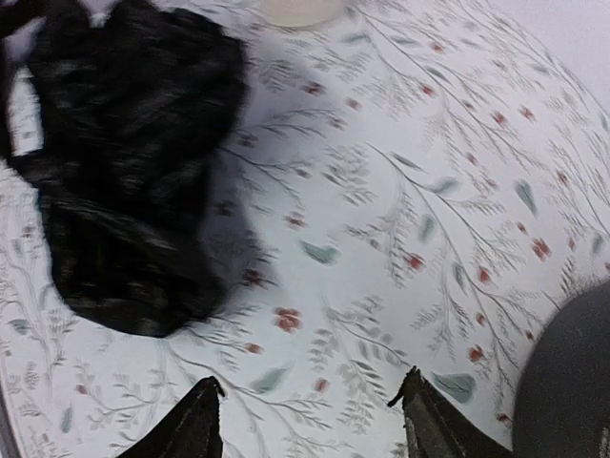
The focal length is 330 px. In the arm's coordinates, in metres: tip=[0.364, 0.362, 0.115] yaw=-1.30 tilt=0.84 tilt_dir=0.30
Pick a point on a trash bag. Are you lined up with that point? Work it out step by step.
Trash bag: pixel (140, 93)
Going straight down, the gripper lands at: (317, 376)
Error right in the picture ≈ -0.095 m
Error up in the picture ≈ 0.149 m
Picture right, in the arm's axes = (cos(yaw), sin(yaw)) = (cos(-1.30), sin(-1.30)) = (0.267, -0.964)
Picture up, in the arm's axes = (-sin(yaw), cos(yaw)) = (0.964, 0.267)
Move = error right × picture right + error up × picture up = -0.095 × (0.267, -0.964) + 0.149 × (0.964, 0.267) = (0.118, 0.131) m
Target = tip + move = (0.364, 0.362) + (0.118, 0.131) = (0.482, 0.493) m
Length of the move = √(0.118² + 0.131²) = 0.176 m
Lined up (within 0.02 m)? 0.176 ≥ 0.02, so no
